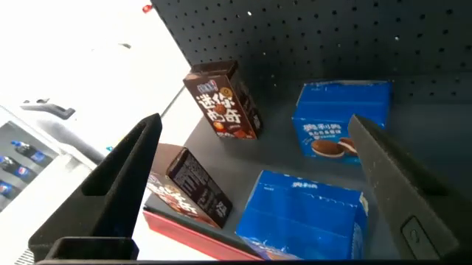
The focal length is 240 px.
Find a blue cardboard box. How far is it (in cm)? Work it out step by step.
Location: (333, 99)
Endpoints: (341, 81), (341, 160)
Apparent size = 160 - 81 = 79 px
Physical size ≈ 11.2 cm
Depth = focal length × physical size / apparent size = 240 × 11.2 / 79 = 34.0 cm
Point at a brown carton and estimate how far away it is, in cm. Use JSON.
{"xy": [214, 83], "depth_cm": 37.6}
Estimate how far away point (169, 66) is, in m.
1.99
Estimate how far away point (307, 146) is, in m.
0.36
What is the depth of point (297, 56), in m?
0.40
